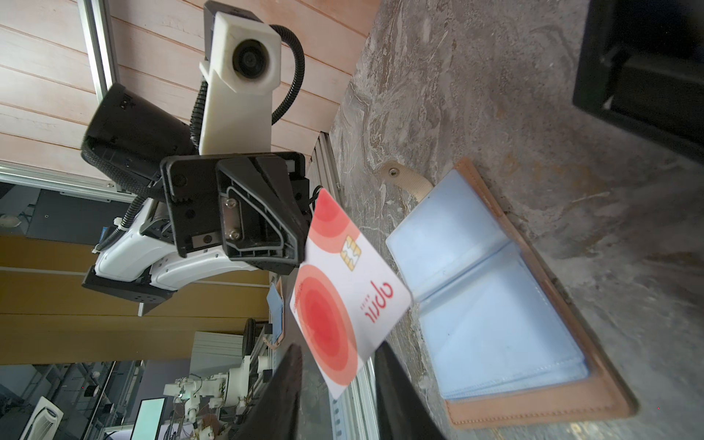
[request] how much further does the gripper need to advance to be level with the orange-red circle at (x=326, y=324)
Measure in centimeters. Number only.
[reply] 1.3
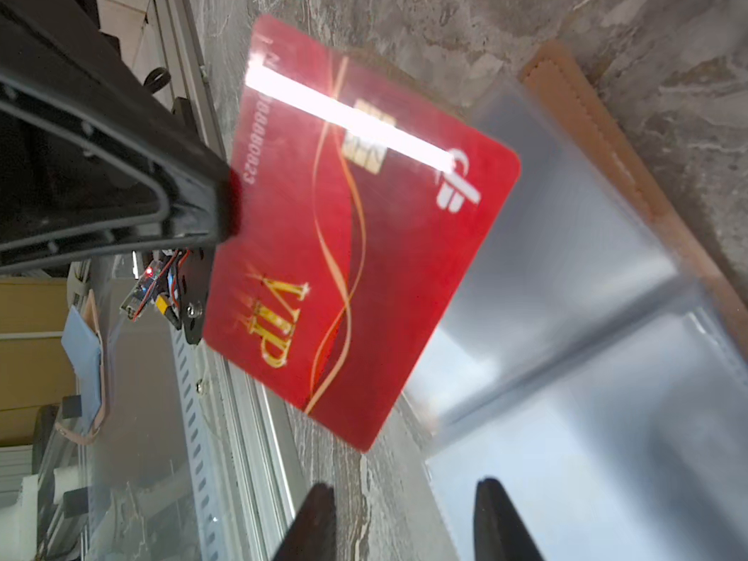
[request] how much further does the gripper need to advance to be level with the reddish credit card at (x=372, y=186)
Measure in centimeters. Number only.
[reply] 2.3
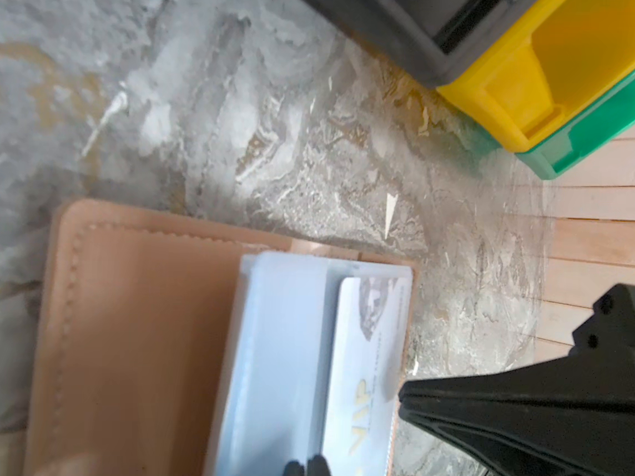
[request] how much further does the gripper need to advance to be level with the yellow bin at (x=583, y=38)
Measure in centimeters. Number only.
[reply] 15.1
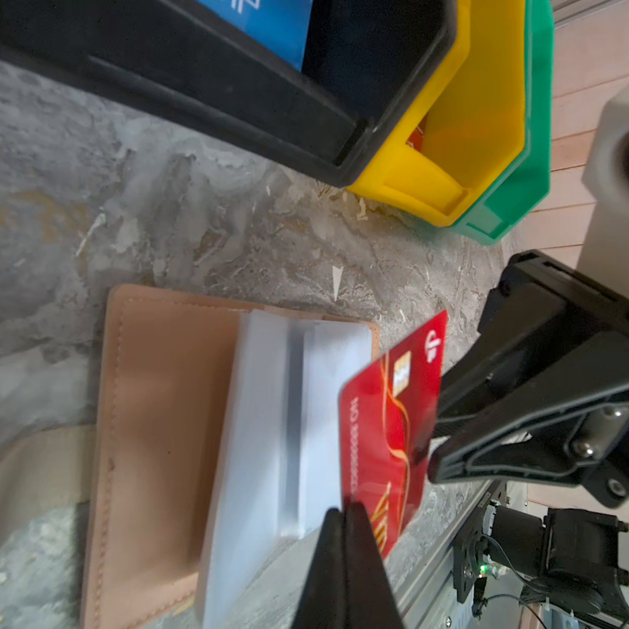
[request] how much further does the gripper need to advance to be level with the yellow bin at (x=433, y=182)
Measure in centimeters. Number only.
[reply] 15.8
